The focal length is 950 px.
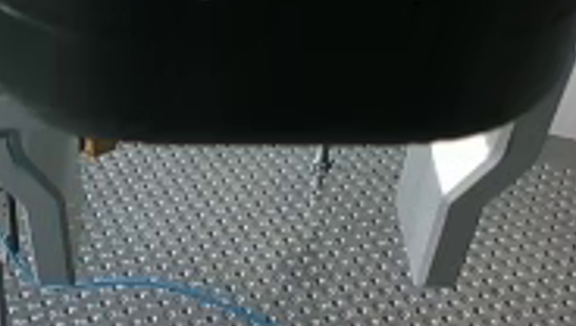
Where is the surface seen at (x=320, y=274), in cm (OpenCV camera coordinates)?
(2.6, 8.9, 76.7)

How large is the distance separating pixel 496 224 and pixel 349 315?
0.190 m

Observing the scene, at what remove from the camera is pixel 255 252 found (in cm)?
78.2

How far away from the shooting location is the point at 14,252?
1.923 ft

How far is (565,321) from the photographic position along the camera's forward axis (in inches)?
29.39

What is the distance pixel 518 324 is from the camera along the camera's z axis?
2.427 ft

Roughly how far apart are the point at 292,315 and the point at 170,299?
3.70 inches

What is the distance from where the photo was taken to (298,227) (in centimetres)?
81.9

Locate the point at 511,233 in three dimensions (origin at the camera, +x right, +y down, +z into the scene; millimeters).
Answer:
(189, 61, 839)

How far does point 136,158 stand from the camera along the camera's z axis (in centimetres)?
88.6

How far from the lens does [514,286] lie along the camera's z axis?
2.550 ft

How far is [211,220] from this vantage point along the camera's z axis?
2.664ft

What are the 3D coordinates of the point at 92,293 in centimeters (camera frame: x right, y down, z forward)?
(-15.0, 10.0, 71.6)

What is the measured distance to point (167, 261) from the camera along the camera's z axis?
759 mm
